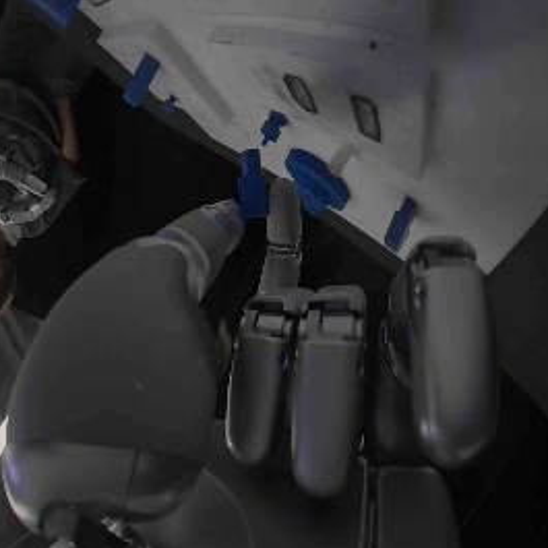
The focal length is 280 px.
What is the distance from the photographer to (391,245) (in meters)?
0.164

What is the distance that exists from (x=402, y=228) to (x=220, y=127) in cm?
24.9

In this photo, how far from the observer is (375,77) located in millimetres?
86

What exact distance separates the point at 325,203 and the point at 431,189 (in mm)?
105

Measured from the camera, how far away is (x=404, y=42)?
0.074m

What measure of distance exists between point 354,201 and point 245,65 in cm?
13.8

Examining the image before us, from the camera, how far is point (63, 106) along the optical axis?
0.645 meters

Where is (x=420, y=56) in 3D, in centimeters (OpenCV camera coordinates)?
(4.9, -5.4, 7.4)

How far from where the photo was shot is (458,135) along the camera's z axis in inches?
3.57

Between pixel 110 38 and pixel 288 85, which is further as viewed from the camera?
pixel 110 38

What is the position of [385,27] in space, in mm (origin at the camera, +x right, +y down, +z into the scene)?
(34, -54, 65)

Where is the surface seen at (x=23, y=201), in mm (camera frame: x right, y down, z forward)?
(-332, -78, 271)

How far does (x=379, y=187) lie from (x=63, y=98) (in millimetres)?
931

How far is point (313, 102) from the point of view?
12.8 centimetres

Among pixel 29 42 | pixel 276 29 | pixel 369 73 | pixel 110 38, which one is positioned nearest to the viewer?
pixel 369 73

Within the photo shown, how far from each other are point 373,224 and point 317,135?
0.326 ft

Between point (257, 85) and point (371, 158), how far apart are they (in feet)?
0.243

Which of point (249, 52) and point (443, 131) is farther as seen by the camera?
point (249, 52)

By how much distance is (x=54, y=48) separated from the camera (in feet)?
1.795

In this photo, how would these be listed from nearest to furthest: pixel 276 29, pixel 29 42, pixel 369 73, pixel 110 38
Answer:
1. pixel 369 73
2. pixel 276 29
3. pixel 110 38
4. pixel 29 42

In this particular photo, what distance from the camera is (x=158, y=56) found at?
0.180 metres

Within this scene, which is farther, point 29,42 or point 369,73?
point 29,42

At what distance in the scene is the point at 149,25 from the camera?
6.26 inches
